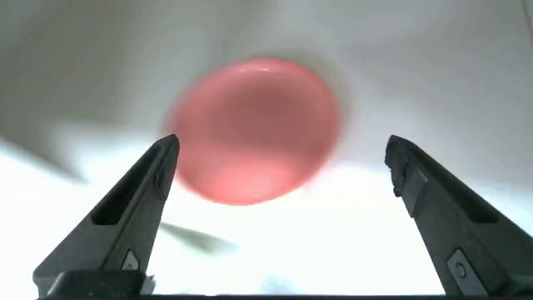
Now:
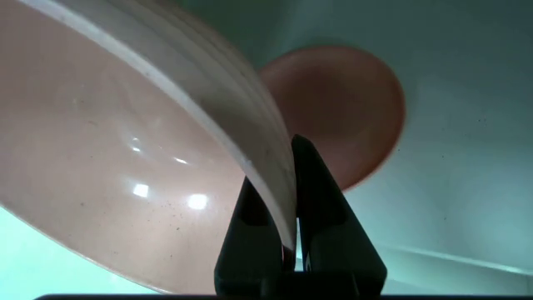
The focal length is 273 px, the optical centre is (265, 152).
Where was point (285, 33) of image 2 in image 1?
[243, 44]
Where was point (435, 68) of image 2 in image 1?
[367, 98]
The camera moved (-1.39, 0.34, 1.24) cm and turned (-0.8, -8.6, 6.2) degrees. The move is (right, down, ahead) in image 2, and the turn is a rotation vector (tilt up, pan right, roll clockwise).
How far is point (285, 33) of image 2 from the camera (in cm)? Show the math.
Same point in image 1: (243, 44)
Lens distortion: small
Corrected for the turn = (243, 44) rotated by (0.8, 8.6, -6.2) degrees = (272, 41)
Shift in x = 272 - 285 = -13 px
Pixels from centre = 272 - 265 = 7 px
Depth = (focal length · move right - pixels from centre · move ahead) / shift = (273 · (-1.39) - 7 · 1.24) / (-13) = (-379.47 - 8.68) / (-13) = -388.15 / (-13) = 29.9 cm
